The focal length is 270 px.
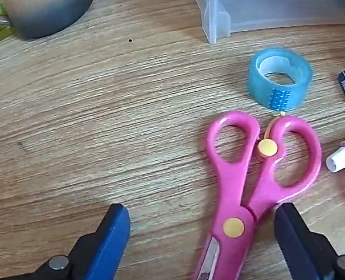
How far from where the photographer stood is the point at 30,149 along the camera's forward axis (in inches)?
6.30

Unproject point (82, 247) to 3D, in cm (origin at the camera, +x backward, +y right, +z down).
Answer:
(-8.7, -3.2, 3.7)

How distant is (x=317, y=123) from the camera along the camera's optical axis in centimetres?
14.6

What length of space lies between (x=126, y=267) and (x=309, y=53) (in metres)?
0.187

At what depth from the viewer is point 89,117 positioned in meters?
0.168

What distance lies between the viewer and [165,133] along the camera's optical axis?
15.5cm

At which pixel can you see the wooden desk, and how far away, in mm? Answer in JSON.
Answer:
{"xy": [68, 141], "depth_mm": 160}

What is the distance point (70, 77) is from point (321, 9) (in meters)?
0.206

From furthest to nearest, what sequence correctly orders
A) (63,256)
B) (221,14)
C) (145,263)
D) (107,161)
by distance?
1. (221,14)
2. (107,161)
3. (145,263)
4. (63,256)

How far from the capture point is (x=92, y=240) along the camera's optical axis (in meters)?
0.090

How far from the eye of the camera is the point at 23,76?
0.664 feet

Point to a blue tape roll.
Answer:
(280, 79)

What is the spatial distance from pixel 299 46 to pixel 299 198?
12.3 centimetres

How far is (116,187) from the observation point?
0.140m

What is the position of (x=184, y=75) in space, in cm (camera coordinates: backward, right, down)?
(-17.8, 0.8, -4.3)

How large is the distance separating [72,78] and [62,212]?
0.102m

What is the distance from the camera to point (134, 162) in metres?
0.147

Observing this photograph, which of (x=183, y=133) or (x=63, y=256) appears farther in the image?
(x=183, y=133)

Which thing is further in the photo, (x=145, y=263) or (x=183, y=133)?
(x=183, y=133)
